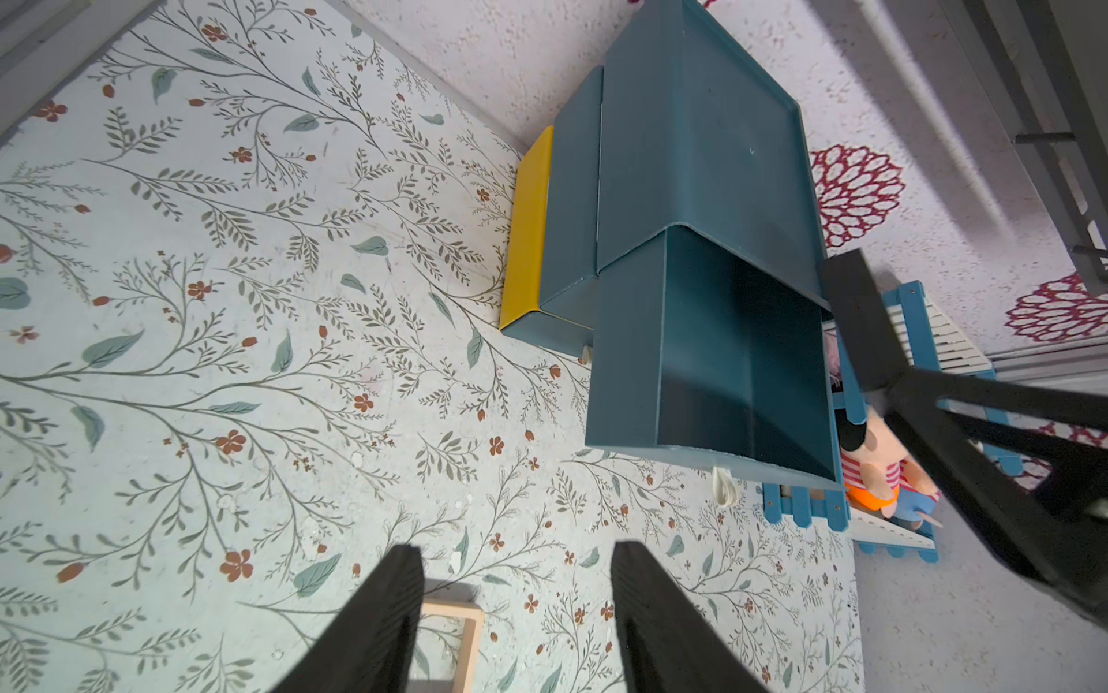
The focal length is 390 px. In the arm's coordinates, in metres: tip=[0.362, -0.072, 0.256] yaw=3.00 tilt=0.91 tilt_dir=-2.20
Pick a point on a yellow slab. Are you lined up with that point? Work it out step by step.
Yellow slab: pixel (532, 181)
Spot straight below the gripper: (362, 501)
Gap right in the picture ~ 0.126 m
Gap up in the picture ~ 0.295 m
Picture right, in the arm's axes = (cos(yaw), sin(yaw)) = (cos(3.00), sin(3.00)) = (-0.990, 0.141)
Picture up, in the arm's axes = (-sin(yaw), cos(yaw)) = (-0.141, -0.990)
Move = gap right * picture right + gap up * picture up = 0.126 * (-0.990, 0.141) + 0.295 * (-0.141, -0.990) = (-0.166, -0.274) m
Goal = tip + move = (0.362, -0.072) + (-0.166, -0.274) = (0.196, -0.346) m
Distance to move = sqrt((-0.166)**2 + (-0.274)**2) = 0.320 m
Lined up (within 0.02 m)? 0.320 >= 0.02, so no
